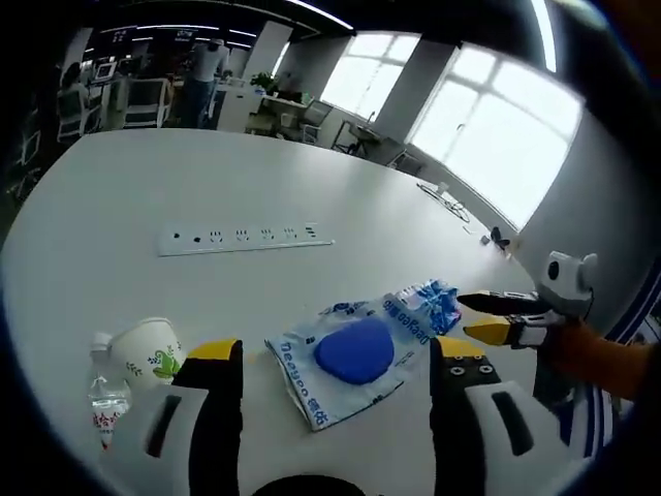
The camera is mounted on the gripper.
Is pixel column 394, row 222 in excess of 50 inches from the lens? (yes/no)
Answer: no
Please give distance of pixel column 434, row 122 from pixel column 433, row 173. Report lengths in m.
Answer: Just about 0.67 metres.
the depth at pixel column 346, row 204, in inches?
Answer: 22 inches.
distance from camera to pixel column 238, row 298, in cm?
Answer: Close to 23 centimetres.
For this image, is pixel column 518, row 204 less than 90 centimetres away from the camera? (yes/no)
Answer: no
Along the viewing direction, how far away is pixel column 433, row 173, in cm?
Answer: It's about 221 centimetres away.
